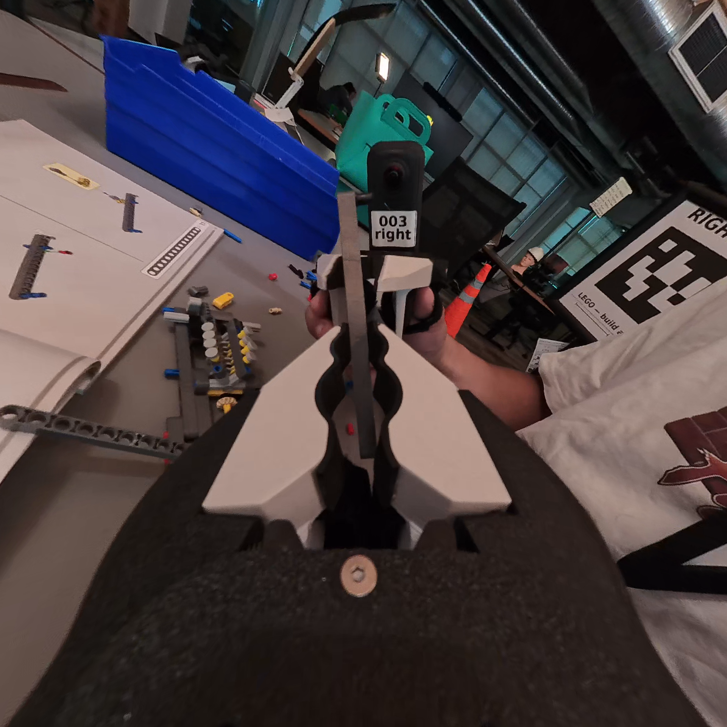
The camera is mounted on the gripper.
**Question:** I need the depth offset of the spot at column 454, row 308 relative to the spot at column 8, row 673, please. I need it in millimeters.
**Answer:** 2172 mm

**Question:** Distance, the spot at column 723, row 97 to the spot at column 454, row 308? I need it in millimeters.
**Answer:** 2984 mm

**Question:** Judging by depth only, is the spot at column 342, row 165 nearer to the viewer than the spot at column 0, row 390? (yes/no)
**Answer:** No

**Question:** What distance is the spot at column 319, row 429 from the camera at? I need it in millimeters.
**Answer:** 82 mm

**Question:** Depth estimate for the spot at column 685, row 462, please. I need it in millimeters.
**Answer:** 236 mm

